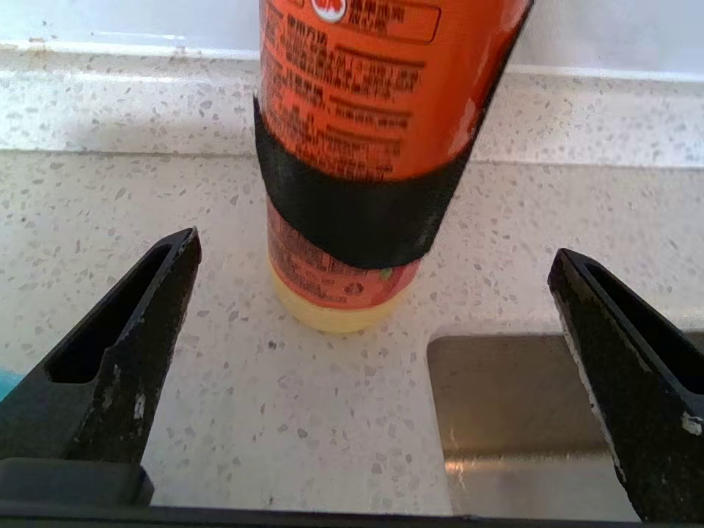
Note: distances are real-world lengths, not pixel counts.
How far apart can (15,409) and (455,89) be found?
9.2 centimetres

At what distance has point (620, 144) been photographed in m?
0.250

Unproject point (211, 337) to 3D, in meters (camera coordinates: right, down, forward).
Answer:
(-0.054, 0.028, 0.179)

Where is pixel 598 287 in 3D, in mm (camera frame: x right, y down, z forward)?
(51, 5, 101)

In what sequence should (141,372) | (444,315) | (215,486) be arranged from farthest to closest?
1. (444,315)
2. (215,486)
3. (141,372)

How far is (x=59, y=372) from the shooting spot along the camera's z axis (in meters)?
0.076

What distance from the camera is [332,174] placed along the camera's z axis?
111 millimetres

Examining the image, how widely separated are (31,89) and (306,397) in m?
0.169

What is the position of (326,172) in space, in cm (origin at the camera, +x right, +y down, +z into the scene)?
(-0.6, -2.1, 11.1)

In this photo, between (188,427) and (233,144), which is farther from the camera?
(233,144)

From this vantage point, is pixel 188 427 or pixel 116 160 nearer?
pixel 188 427

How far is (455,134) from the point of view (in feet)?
0.347

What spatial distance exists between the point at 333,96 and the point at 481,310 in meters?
0.132

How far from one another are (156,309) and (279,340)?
0.301 feet

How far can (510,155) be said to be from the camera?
24.8cm

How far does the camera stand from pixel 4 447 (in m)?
0.061

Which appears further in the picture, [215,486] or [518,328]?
[518,328]

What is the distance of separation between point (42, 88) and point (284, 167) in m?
0.143

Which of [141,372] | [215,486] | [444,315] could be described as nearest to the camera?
[141,372]

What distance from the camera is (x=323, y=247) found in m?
0.134

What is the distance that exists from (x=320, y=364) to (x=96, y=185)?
132 millimetres

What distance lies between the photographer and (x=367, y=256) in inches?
5.29

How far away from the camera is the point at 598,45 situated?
0.215 m
